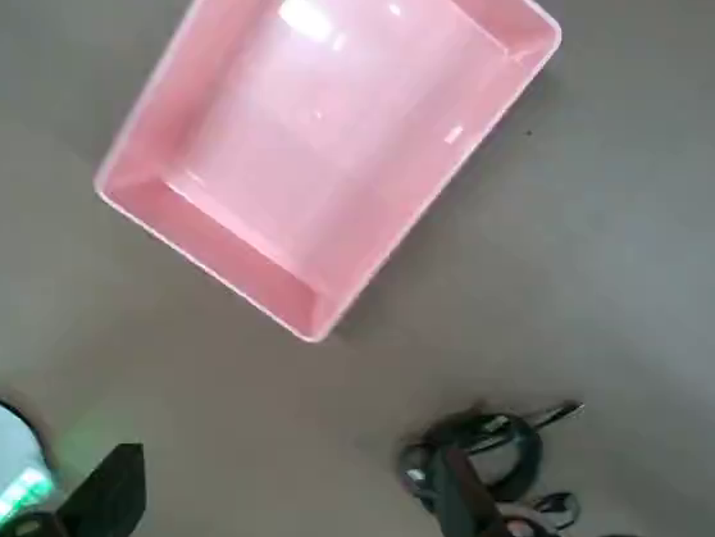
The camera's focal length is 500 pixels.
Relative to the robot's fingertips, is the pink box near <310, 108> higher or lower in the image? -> higher
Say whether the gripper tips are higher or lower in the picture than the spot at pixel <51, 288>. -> lower
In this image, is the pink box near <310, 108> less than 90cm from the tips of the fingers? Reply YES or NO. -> YES
